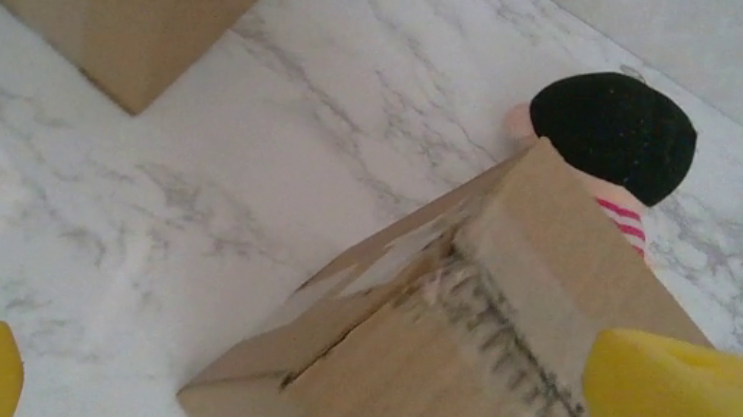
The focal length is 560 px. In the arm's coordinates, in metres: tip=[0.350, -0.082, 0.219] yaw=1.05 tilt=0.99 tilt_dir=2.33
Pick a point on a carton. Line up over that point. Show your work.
Carton: at (408, 397)
Going straight down, the gripper lands at: (130, 399)
Error right in the image ≈ 0.048 m
Error up in the image ≈ -0.004 m
Image right, in the arm's axes = (cos(yaw), sin(yaw)) = (cos(1.05), sin(1.05)) = (0.498, 0.867)
Image up, in the arm's axes = (-sin(yaw), cos(yaw)) = (-0.867, 0.498)
Move = error right * image right + error up * image up = 0.048 * (0.498, 0.867) + (-0.004) * (-0.867, 0.498) = (0.027, 0.040) m
Target = tip + move = (0.350, -0.082) + (0.027, 0.040) = (0.377, -0.042) m
Distance to move = sqrt(0.027^2 + 0.040^2) = 0.048 m
Lined up before the move (within 0.02 m)? 0.048 >= 0.02, so no
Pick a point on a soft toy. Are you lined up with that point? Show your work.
Soft toy: at (622, 135)
Going straight down, the gripper lands at: (130, 399)
Error right in the image ≈ 0.267 m
Error up in the image ≈ 0.158 m
Image right, in the arm's axes = (cos(yaw), sin(yaw)) = (cos(1.05), sin(1.05)) = (0.498, 0.867)
Image up, in the arm's axes = (-sin(yaw), cos(yaw)) = (-0.867, 0.498)
Move = error right * image right + error up * image up = 0.267 * (0.498, 0.867) + 0.158 * (-0.867, 0.498) = (-0.004, 0.310) m
Target = tip + move = (0.350, -0.082) + (-0.004, 0.310) = (0.346, 0.228) m
Distance to move = sqrt((-0.004)^2 + 0.310^2) = 0.310 m
Lined up (within 0.02 m)? 0.310 >= 0.02, so no
